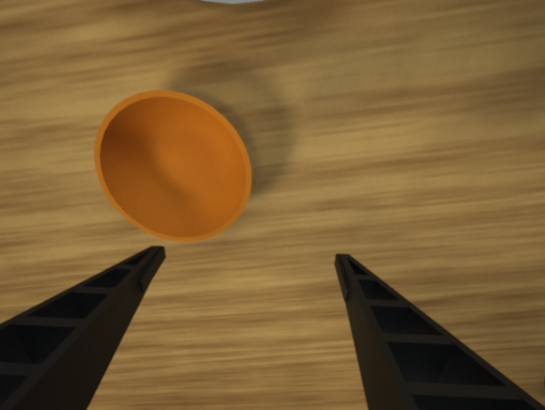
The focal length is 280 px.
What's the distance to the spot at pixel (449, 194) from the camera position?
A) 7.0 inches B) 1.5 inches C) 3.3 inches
A
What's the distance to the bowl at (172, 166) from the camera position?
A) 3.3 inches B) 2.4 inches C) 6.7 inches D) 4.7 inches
C
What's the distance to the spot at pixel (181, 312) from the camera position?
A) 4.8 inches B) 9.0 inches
B
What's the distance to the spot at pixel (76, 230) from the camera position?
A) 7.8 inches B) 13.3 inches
A
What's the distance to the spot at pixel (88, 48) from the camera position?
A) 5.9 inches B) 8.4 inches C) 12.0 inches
A
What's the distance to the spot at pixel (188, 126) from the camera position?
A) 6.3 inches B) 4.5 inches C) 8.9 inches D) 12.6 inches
A
